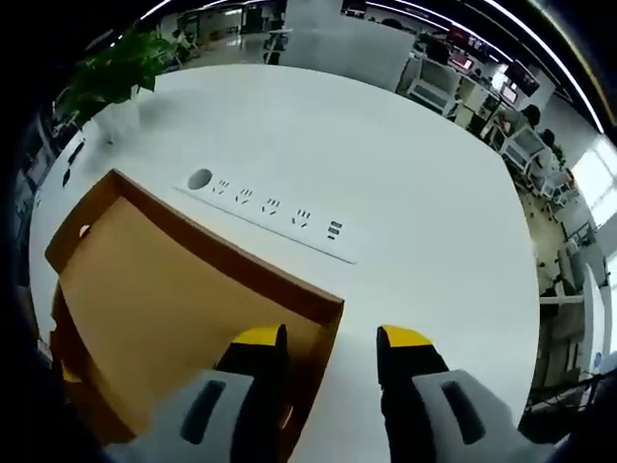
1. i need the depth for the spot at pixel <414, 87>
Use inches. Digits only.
57.5
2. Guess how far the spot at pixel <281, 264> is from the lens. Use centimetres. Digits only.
21.7
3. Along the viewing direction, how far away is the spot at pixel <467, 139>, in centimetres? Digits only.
46.3
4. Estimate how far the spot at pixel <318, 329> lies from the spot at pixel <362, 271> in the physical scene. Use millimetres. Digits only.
103
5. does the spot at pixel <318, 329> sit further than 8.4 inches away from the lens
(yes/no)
no
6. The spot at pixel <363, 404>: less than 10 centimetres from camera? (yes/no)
no
